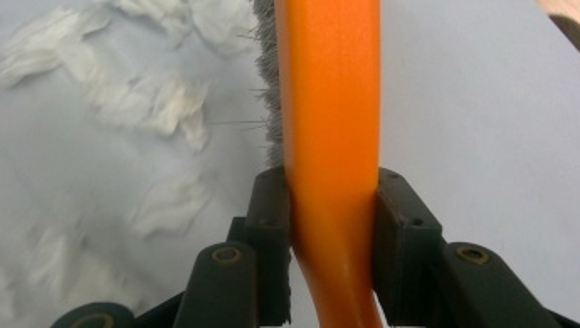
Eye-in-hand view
1. is point 437,234 further away than 10 cm from cam
Write 1 for yes and 0 for no.
0
2. is point 424,27 further away than 30 cm from cam
Write 1 for yes and 0 for no.
0
3. is point 449,24 further away than 10 cm from cam
Write 1 for yes and 0 for no.
1
4. is point 123,41 further away than 40 cm from cam
Write 1 for yes and 0 for no.
0
5. is point 165,135 further away than 40 cm from cam
Write 1 for yes and 0 for no.
0
6. is point 342,9 further away than 20 cm from cam
Write 1 for yes and 0 for no.
0
